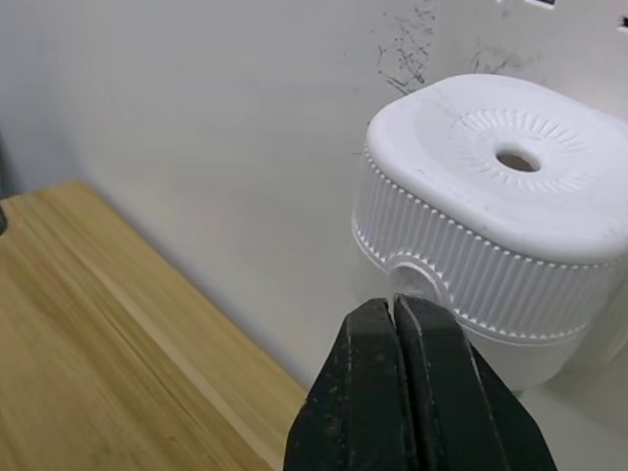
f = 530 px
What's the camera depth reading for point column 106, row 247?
520 mm
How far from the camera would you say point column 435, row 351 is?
71 mm
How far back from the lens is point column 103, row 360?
413 mm
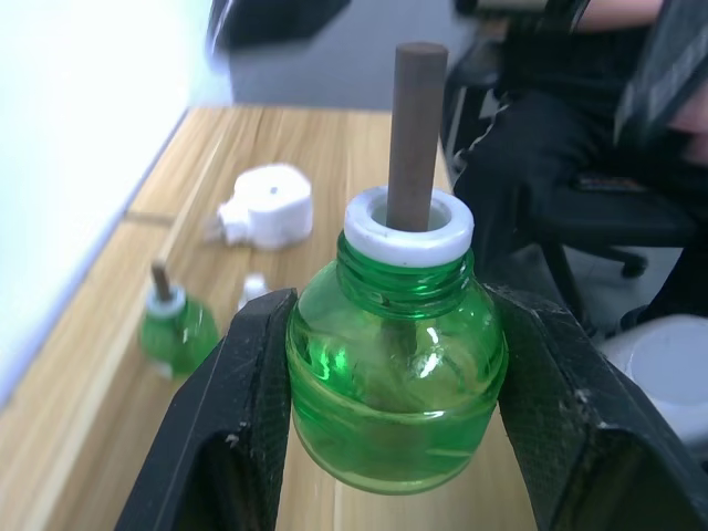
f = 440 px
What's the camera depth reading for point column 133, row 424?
249 mm
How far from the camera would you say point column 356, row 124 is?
500 mm
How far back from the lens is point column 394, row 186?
72 mm
